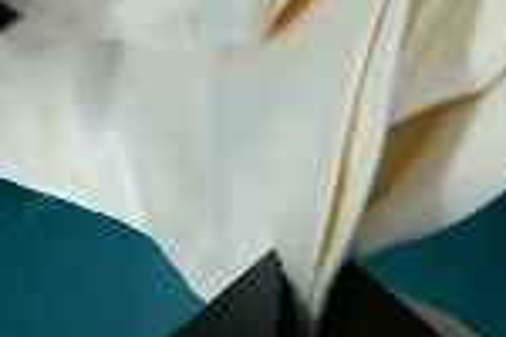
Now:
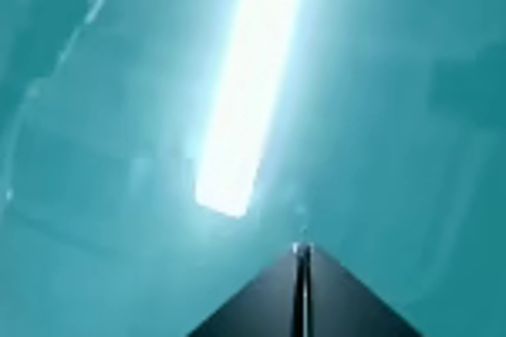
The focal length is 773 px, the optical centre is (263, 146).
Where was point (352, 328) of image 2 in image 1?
on the gripper
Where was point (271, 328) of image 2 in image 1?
on the gripper
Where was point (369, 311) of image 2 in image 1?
on the gripper
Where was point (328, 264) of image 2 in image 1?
on the gripper
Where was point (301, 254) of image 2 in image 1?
on the gripper
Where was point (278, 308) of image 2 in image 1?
on the gripper
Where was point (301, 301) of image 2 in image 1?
on the gripper
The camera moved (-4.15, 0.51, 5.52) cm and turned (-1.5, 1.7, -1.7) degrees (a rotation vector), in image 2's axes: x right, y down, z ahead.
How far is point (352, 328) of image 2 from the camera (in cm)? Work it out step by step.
Match in image 1: it moves with the camera, so can't triangulate
Estimated depth ≈ 12.2 cm
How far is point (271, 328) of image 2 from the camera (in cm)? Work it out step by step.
Match in image 1: it moves with the camera, so can't triangulate
Estimated depth ≈ 12.4 cm
